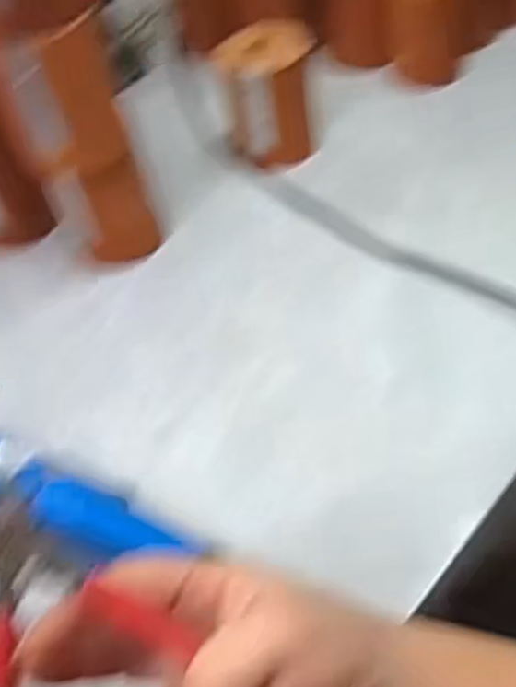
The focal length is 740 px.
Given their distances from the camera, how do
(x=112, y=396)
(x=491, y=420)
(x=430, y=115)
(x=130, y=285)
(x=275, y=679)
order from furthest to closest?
1. (x=430, y=115)
2. (x=130, y=285)
3. (x=112, y=396)
4. (x=491, y=420)
5. (x=275, y=679)

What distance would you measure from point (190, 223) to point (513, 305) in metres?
0.283

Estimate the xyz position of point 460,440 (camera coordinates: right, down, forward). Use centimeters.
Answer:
(13.6, 6.5, 48.2)

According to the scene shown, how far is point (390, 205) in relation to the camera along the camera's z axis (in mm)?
627

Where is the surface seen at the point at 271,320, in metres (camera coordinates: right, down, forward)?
(0.011, -0.018, 0.565)

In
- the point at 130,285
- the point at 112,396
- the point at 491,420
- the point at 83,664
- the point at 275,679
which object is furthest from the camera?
the point at 130,285

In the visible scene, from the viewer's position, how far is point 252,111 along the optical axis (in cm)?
65.8

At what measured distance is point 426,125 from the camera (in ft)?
2.271

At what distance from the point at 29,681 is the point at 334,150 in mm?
526

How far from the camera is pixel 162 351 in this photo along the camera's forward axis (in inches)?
22.11

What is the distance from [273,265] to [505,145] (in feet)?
0.830

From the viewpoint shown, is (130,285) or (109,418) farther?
(130,285)

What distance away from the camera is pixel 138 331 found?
0.577 m

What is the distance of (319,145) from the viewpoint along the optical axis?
2.253 ft

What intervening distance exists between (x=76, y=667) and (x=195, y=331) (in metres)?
0.315

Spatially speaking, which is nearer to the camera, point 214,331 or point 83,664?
point 83,664

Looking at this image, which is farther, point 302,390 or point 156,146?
point 156,146

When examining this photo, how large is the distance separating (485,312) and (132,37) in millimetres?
580

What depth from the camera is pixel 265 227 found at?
63.2cm

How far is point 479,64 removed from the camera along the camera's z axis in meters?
0.767

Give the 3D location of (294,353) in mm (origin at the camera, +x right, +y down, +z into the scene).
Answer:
(28, 7, 543)

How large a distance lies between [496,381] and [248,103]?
0.333m

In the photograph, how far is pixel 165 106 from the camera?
0.800 m
